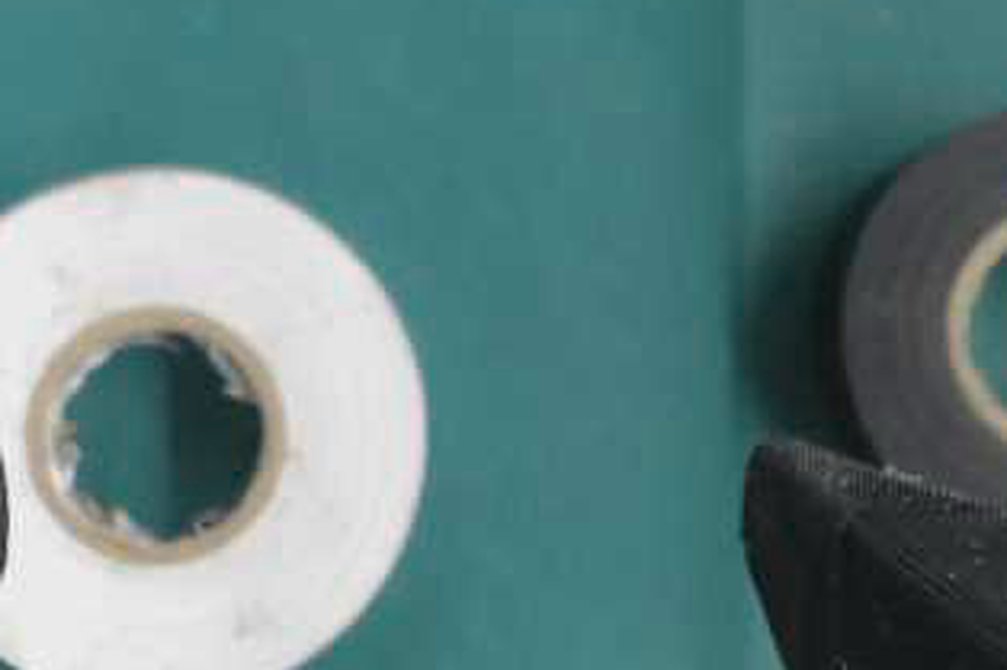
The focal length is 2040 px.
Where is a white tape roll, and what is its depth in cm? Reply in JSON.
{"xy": [110, 261], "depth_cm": 29.3}
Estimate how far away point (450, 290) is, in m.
0.312
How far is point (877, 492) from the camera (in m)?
0.146
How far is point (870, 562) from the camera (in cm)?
13.6
